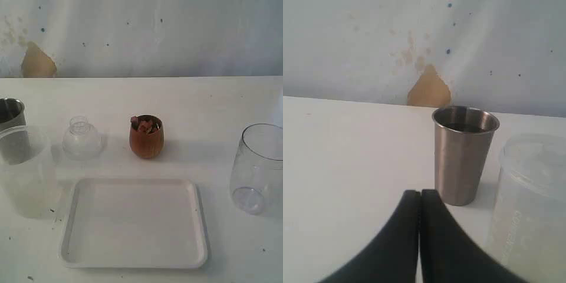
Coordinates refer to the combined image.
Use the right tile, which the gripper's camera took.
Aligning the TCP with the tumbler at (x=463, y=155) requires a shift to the right.
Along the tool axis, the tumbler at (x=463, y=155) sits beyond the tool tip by 0.228 m.
